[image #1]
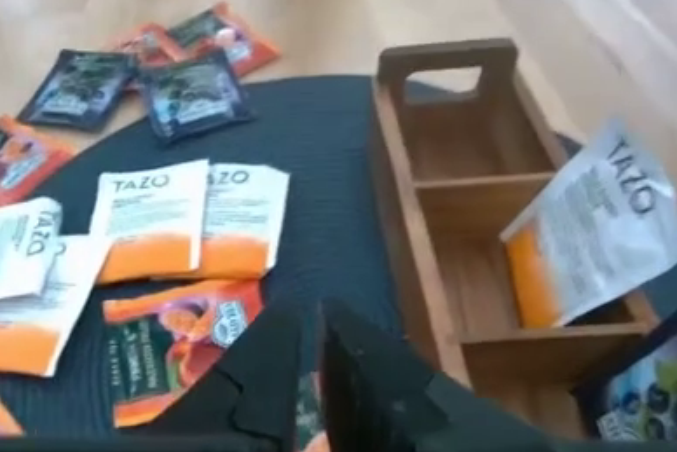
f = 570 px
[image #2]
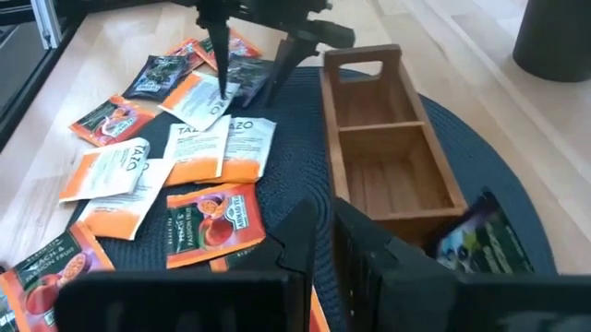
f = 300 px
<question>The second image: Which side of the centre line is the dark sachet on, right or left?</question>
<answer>Left</answer>
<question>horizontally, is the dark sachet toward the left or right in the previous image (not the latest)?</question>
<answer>Left</answer>
